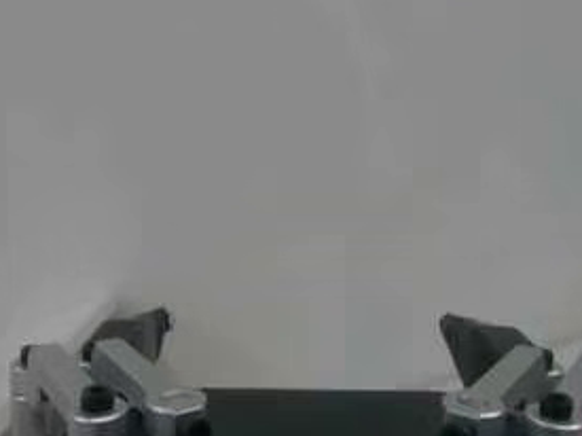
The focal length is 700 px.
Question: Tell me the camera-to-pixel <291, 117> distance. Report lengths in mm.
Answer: 705

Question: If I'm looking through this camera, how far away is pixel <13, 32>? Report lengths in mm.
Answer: 735

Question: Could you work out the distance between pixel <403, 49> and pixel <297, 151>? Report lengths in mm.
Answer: 147

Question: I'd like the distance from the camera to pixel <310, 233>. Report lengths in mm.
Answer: 729

